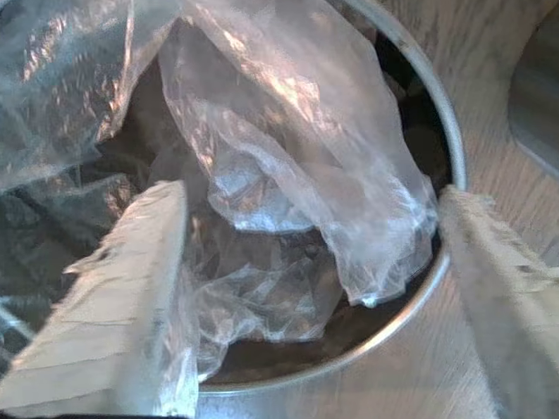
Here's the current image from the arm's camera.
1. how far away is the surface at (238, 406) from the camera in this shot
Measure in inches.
Approximately 28.2 inches.
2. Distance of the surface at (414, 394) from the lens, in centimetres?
Approximately 72.3 centimetres.
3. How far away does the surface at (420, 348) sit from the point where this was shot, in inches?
Approximately 26.6 inches.
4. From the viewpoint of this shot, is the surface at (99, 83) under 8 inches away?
Yes.
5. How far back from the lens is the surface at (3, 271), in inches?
Approximately 7.3 inches.
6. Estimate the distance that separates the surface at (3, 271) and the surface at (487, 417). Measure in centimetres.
Approximately 80.1 centimetres.
